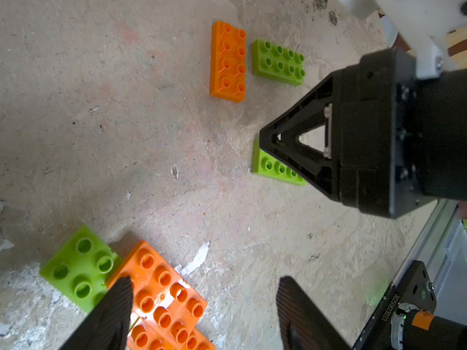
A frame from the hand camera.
Which is closer: the square lime brick at pixel x=84, y=261, the orange plate at pixel x=227, y=36?
[a] the orange plate [b] the square lime brick
-> [b] the square lime brick
Please estimate the real-world length of the orange plate at pixel x=227, y=36, taking its longest visible dimension.
[a] 6.4 cm [b] 3.1 cm [c] 4.4 cm
-> [a] 6.4 cm
